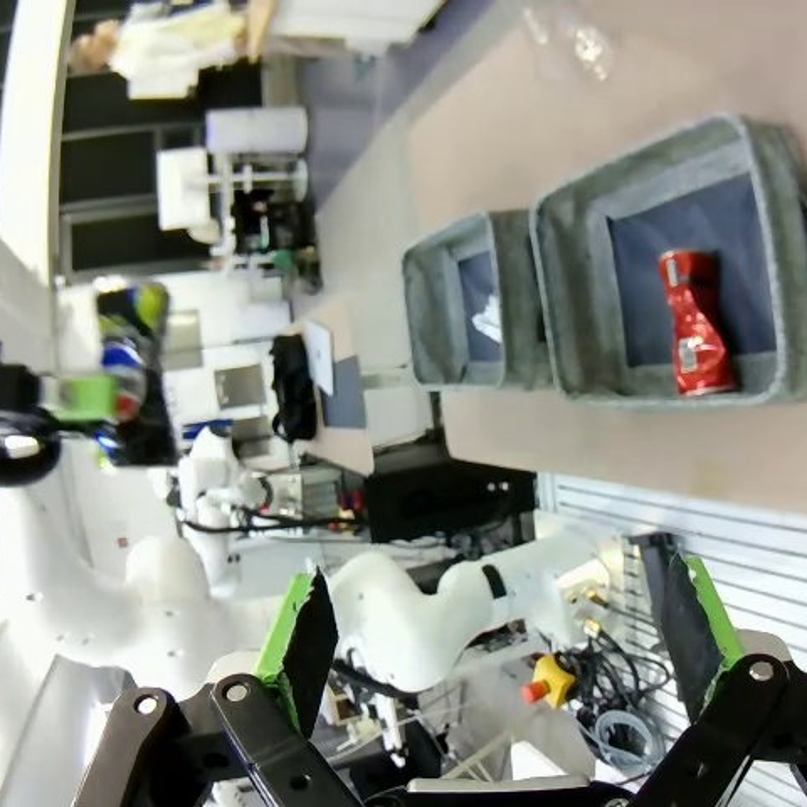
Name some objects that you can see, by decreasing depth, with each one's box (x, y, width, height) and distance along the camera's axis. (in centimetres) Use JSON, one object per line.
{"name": "black backpack", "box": [271, 335, 47, 109], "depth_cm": 243.8}
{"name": "gray fabric basket", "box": [404, 210, 147, 178], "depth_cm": 90.0}
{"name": "white crumpled item", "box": [471, 296, 32, 49], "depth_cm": 83.5}
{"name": "crumpled clear plastic", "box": [523, 0, 92, 82], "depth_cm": 62.6}
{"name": "crushed red can", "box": [659, 251, 79, 146], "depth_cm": 48.8}

